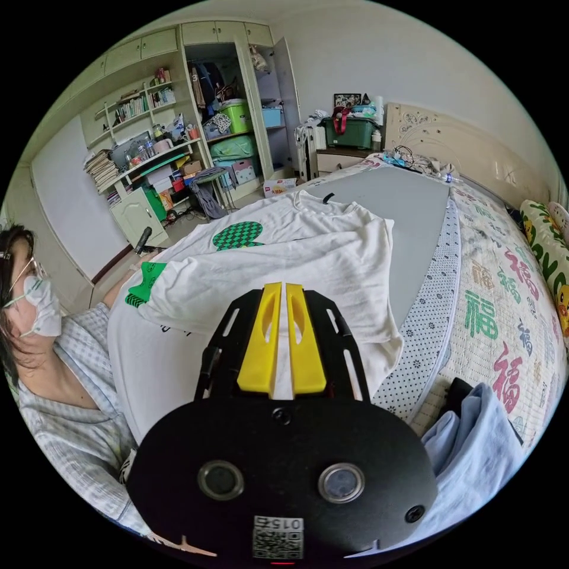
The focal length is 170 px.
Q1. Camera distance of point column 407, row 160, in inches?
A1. From where the picture was taken, point column 407, row 160 is about 42.8 in away.

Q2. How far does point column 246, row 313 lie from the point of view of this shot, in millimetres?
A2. Point column 246, row 313 lies at roughly 92 mm from the camera.

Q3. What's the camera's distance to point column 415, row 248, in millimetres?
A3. Point column 415, row 248 is at a depth of 358 mm.

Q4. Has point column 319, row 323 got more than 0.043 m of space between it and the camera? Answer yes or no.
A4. Yes.

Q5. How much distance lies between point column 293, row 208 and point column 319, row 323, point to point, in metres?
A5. Between point column 293, row 208 and point column 319, row 323, the distance is 0.555 m.

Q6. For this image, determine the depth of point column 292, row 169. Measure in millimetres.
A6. The z-distance from the camera to point column 292, row 169 is 2763 mm.

